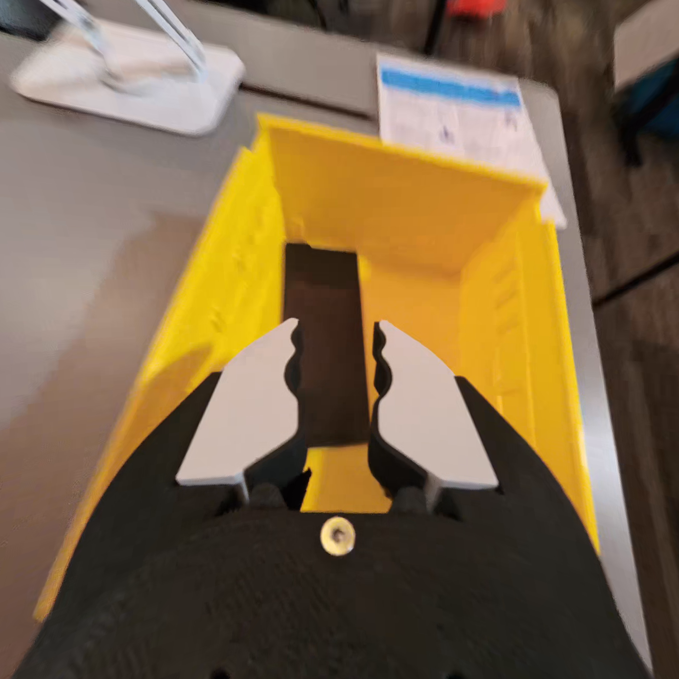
depth to the spot at pixel (203, 666): 0.037 m.
the paper sheet at pixel (455, 110) camera depth: 0.394 m.
proximity winner the spot at pixel (79, 470) vs the spot at pixel (540, 349): The spot at pixel (540, 349).
